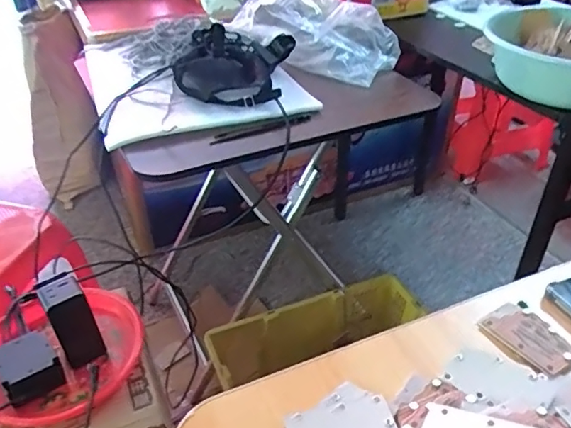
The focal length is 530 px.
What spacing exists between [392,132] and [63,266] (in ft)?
3.716

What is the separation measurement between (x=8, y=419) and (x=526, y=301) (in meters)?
0.654

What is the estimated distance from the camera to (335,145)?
66.26 inches

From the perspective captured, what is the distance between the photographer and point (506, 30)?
0.920 meters

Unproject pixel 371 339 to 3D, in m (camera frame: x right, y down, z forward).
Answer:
(0.083, 0.122, 0.510)

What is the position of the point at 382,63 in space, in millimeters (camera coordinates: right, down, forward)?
(203, -315, 1097)

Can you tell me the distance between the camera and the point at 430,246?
67.54 inches

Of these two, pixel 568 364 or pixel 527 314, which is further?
pixel 527 314

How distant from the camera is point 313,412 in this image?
43.8 centimetres

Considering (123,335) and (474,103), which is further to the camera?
(474,103)

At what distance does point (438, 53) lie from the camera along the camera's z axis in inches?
46.54

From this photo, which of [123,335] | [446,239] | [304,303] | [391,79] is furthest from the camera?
[446,239]

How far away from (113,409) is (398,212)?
1326 millimetres

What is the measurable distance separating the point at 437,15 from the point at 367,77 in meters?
0.385

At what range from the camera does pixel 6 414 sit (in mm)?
686

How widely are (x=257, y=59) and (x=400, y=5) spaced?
0.445 meters

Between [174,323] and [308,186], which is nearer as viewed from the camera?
[308,186]

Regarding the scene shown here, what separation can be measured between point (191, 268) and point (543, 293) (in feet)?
3.903

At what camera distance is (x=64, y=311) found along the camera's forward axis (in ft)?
2.330

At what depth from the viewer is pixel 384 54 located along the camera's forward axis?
42.78 inches

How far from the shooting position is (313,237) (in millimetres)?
1771

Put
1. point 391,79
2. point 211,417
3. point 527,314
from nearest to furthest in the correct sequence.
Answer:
point 211,417 < point 527,314 < point 391,79

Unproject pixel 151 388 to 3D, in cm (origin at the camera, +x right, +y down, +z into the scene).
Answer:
(-19.0, 24.8, 74.5)
